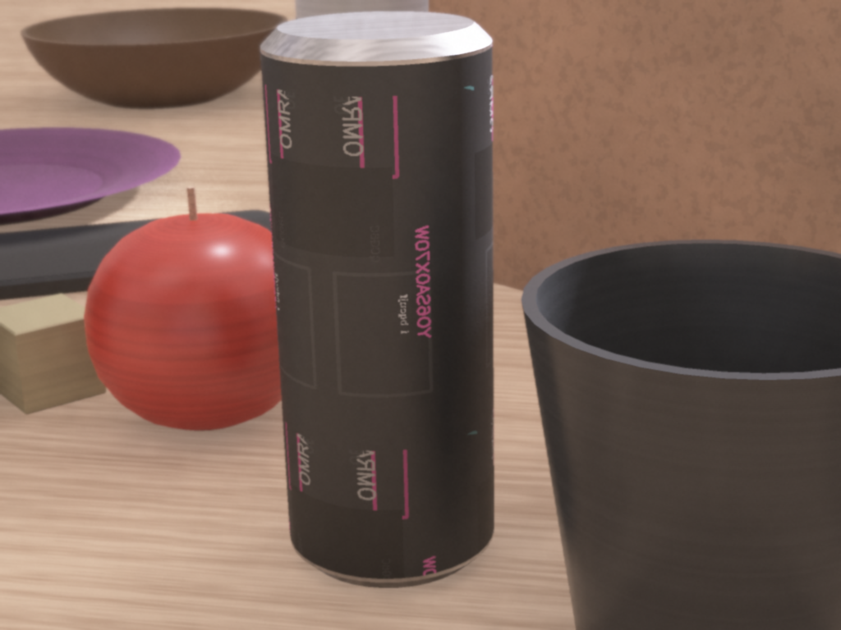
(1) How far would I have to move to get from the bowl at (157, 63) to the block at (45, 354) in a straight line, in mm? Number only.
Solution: 455
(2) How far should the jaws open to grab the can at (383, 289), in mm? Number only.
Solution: 52
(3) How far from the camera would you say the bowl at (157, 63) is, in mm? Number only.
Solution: 861
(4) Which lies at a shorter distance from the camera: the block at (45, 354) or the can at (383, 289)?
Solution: can
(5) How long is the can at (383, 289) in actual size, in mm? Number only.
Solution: 138
